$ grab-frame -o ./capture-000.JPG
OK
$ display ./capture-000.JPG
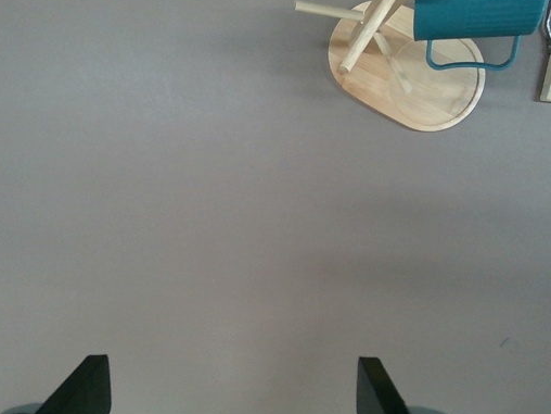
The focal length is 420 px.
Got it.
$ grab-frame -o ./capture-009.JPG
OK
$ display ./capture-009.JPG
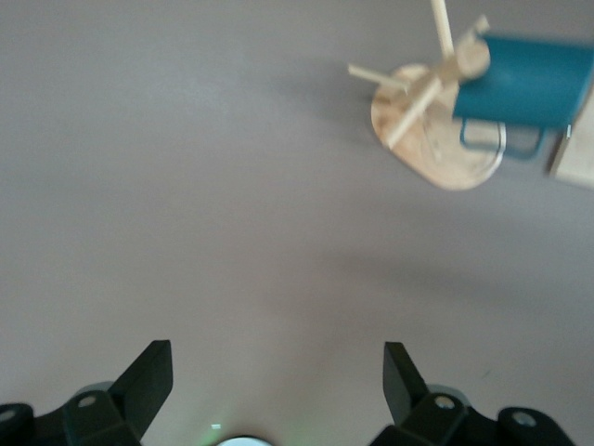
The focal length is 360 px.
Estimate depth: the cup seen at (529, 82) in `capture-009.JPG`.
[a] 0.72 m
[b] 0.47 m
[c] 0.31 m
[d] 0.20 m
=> [c] 0.31 m
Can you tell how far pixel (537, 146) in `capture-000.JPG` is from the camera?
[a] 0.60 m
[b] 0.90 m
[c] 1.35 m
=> [a] 0.60 m
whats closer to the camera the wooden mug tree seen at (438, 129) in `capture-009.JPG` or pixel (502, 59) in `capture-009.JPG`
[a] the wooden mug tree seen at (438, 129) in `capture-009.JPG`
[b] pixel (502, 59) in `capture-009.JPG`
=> [b] pixel (502, 59) in `capture-009.JPG`
